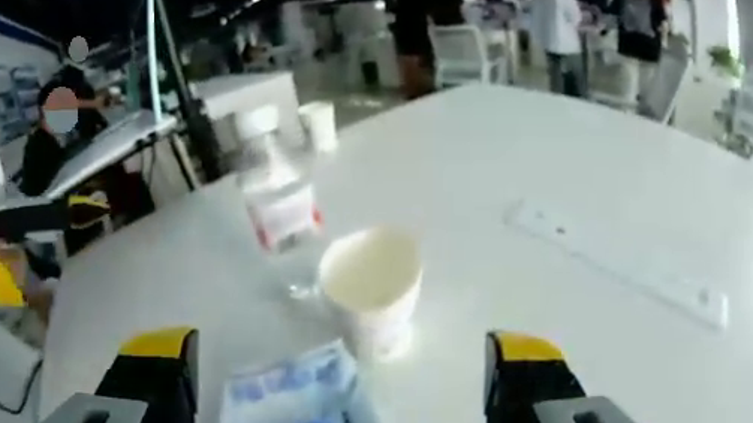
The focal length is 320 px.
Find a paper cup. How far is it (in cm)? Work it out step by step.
Position in the image: (370, 271)
Endpoints: (322, 294), (418, 294)
Apparent span = 418 − 322 = 96 px
True span ≈ 5.6 cm
Distance = focal length × true span ÷ apparent span = 320 × 5.6 ÷ 96 = 18.7 cm
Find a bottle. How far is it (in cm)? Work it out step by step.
Position in the image: (277, 189)
Endpoints: (248, 214), (313, 191)
Apparent span = √((313 − 248)² + (214 − 191)²) = 69 px
True span ≈ 5.2 cm
Distance = focal length × true span ÷ apparent span = 320 × 5.2 ÷ 69 = 24.1 cm
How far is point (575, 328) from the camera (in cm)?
18.3
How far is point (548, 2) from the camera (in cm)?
161.2
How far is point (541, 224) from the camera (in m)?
0.298
